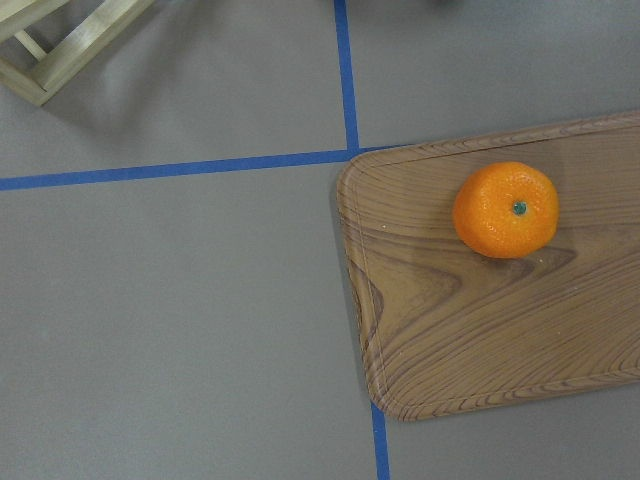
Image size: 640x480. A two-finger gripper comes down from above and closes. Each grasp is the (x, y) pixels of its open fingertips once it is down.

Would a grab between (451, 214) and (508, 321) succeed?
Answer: No

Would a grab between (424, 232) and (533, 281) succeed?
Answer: No

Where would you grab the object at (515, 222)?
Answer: [[481, 155], [517, 269]]

